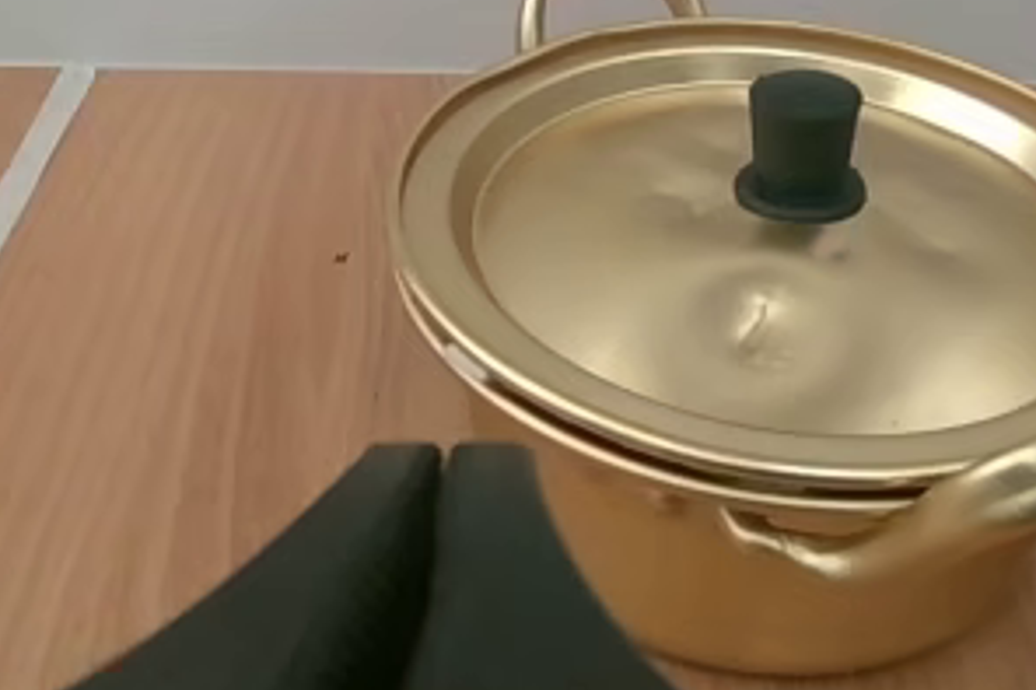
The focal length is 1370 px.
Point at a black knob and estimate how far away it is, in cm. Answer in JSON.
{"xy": [799, 176], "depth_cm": 28.0}
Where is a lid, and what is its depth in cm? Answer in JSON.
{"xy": [869, 271], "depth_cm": 26.9}
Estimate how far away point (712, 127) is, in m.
0.324
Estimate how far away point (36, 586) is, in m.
0.291
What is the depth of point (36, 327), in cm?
36.7
